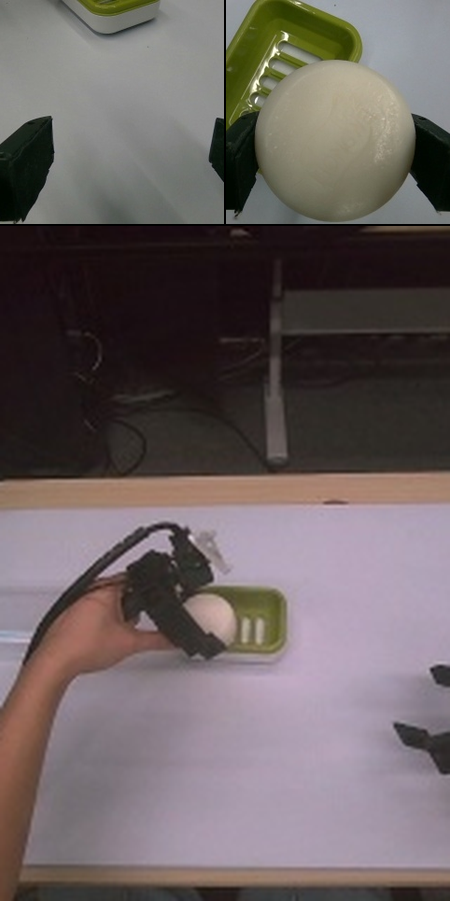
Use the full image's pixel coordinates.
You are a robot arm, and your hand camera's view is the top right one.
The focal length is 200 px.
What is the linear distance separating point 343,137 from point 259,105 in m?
0.12

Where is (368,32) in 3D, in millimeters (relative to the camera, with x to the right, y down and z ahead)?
(29, -78, 202)

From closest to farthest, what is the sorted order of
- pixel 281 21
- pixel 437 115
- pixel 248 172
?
pixel 248 172 → pixel 281 21 → pixel 437 115

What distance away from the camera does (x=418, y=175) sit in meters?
0.09

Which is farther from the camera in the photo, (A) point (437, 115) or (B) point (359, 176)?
(A) point (437, 115)

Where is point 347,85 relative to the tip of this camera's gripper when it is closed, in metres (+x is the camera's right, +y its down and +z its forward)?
(0.008, -0.017, -0.037)

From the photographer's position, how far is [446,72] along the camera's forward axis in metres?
0.21

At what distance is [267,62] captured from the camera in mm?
175

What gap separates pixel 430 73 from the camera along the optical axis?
0.20 m

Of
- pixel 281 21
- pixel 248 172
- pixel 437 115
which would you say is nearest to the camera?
pixel 248 172

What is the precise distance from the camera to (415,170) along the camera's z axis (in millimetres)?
90

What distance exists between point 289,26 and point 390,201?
17.9 cm

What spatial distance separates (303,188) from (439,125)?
165 mm

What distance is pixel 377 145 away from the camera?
7.6 cm

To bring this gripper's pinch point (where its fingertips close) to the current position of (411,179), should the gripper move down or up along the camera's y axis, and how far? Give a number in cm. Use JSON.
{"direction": "down", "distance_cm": 5.2}

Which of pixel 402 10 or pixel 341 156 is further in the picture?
pixel 402 10

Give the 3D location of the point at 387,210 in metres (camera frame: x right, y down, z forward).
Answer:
(0.043, 0.086, 0.182)

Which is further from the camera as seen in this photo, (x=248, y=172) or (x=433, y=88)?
(x=433, y=88)

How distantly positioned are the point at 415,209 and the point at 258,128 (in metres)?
0.17

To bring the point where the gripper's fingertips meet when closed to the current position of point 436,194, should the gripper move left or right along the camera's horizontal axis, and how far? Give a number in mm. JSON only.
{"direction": "right", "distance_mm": 40}

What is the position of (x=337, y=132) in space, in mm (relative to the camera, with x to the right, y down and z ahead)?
(0, 8, 74)

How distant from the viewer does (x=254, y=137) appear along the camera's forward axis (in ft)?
0.25

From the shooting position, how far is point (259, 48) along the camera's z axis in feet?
0.56

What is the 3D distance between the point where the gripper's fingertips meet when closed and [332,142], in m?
0.04

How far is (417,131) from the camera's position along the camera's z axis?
8.8 centimetres

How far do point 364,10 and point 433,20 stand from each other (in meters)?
0.07

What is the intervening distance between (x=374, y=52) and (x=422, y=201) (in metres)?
0.14
